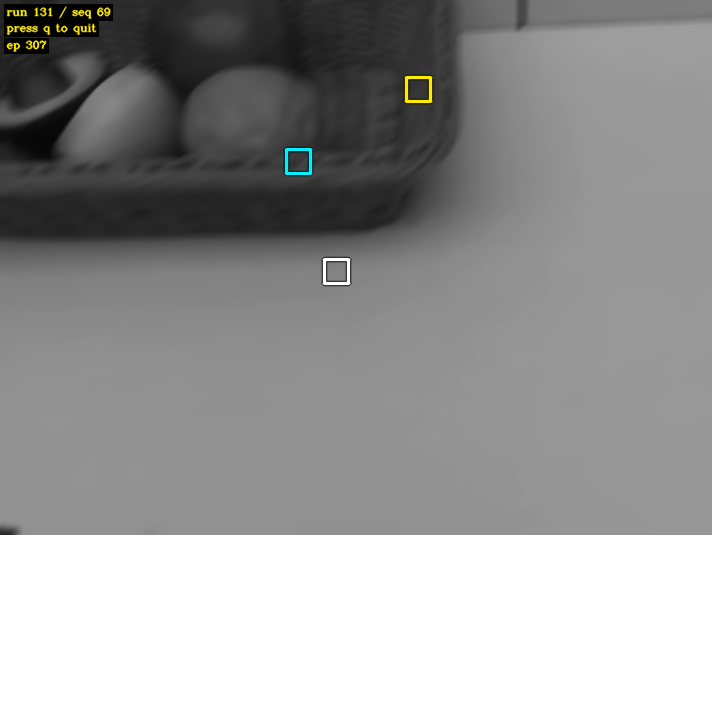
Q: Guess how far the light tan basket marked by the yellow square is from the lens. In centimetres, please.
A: 57.0
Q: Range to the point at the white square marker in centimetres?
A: 51.8
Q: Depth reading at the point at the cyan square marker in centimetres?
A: 47.8
